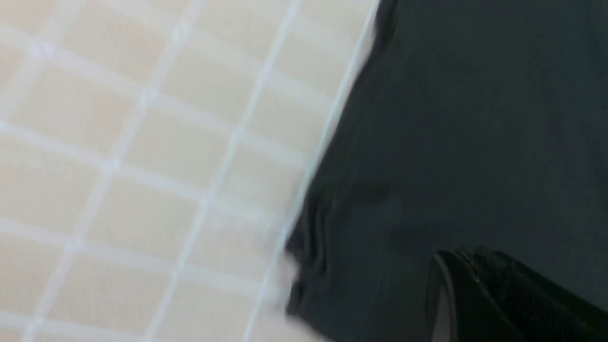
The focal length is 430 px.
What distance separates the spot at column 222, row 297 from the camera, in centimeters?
I'd say 22.8 cm.
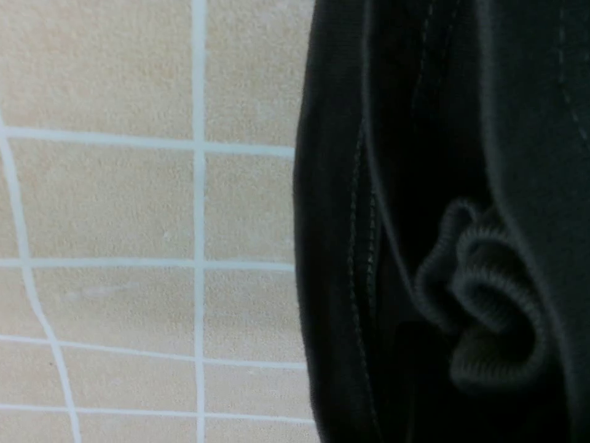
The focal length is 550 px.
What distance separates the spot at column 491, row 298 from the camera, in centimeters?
I'd say 9.0 cm.
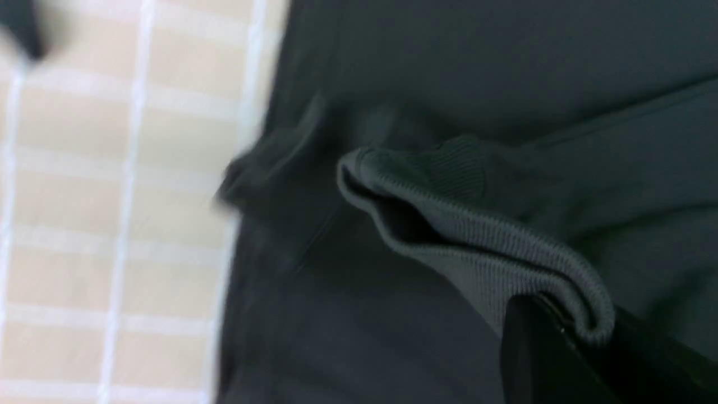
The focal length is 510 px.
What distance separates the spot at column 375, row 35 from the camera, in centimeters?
I'd say 24.6 cm.
